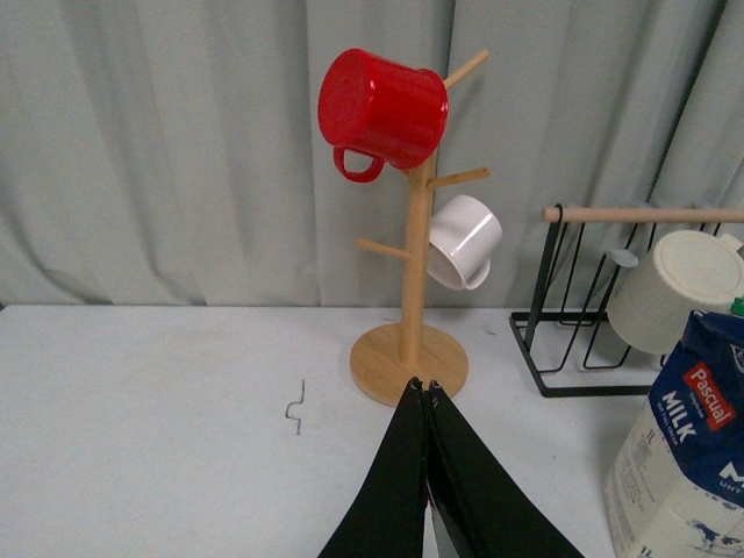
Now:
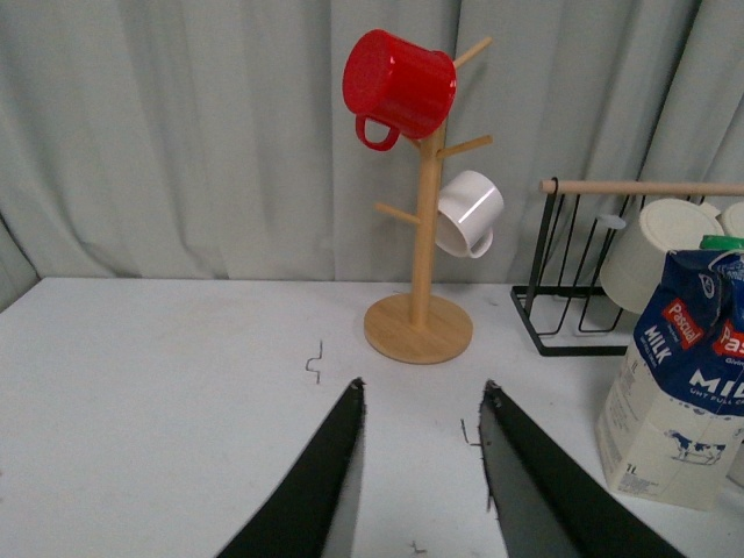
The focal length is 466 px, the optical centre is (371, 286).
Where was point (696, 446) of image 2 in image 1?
[724, 540]
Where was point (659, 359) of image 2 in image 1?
[681, 437]
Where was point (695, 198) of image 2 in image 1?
[711, 225]
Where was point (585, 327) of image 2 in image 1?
[590, 363]
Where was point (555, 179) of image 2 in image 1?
[559, 206]
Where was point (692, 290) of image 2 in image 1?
[720, 356]
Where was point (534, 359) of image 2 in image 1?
[535, 401]
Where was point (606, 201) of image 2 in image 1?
[614, 224]
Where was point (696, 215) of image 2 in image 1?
[716, 250]
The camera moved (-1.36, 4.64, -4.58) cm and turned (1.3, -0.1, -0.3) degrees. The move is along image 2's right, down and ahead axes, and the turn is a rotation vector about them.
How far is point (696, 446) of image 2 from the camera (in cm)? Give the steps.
Match in image 1: (724, 540)
Lens distortion: small
Corrected for the turn = (724, 540) rotated by (-1.3, 0.1, 0.3) degrees = (728, 556)
Disparity in y = 556 - 446 = 110 px
Pixels from centre = 556 - 286 = 270 px
Depth = (focal length * move down - pixels from centre * move ahead) / disparity = (466 * 4.64 - 270 * (-4.58)) / 110 = (2162.24 - (-1236.6)) / 110 = 3398.84 / 110 = 30.9 cm
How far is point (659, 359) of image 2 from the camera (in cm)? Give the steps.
Match in image 1: (681, 437)
Lens distortion: small
Corrected for the turn = (681, 437) rotated by (-1.3, 0.1, 0.3) degrees = (684, 451)
Disparity in y = 451 - 359 = 92 px
Pixels from centre = 451 - 286 = 165 px
Depth = (focal length * move down - pixels from centre * move ahead) / disparity = (466 * 4.64 - 165 * (-4.58)) / 92 = (2162.24 - (-755.7)) / 92 = 2917.94 / 92 = 31.7 cm
